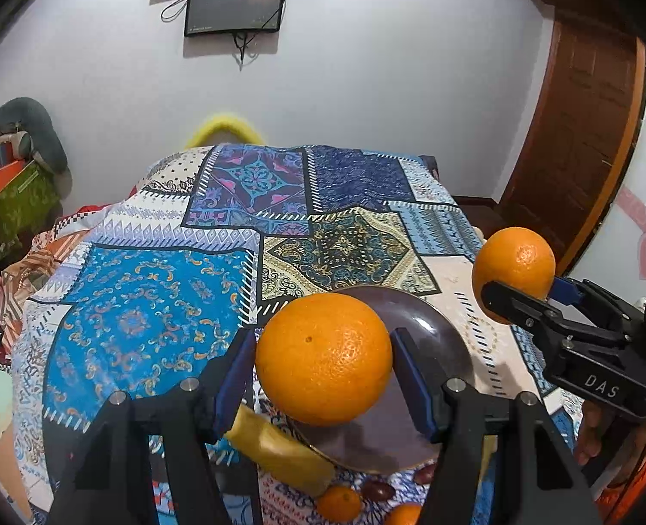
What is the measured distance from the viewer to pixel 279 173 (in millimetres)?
480

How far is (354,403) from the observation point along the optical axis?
0.308 feet

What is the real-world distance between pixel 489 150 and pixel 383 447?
2075mm

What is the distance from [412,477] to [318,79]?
4.384 ft

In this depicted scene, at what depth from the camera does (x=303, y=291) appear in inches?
12.32

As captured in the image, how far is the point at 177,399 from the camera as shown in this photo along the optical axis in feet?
0.207

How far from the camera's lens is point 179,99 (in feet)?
2.865

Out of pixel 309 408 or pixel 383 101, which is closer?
pixel 309 408

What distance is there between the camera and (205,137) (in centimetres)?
102.4

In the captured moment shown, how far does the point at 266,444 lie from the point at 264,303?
0.534 feet

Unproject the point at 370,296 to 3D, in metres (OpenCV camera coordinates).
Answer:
(0.052, 0.036, 0.280)

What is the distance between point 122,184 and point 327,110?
3.621ft

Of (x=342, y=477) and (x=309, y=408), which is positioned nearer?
(x=309, y=408)

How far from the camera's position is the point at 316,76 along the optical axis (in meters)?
0.995

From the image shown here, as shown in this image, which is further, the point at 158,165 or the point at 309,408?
the point at 158,165

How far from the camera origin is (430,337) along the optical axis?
0.263 meters

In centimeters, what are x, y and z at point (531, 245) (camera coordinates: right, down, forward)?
(12.6, -1.0, 12.4)

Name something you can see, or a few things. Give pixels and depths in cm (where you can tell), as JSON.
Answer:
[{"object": "banana", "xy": [281, 452], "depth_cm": 15.3}, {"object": "dark purple plate", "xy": [435, 331], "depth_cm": 26.5}, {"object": "wooden door", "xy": [581, 129]}, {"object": "patchwork blue cloth", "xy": [152, 314], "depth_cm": 22.9}]
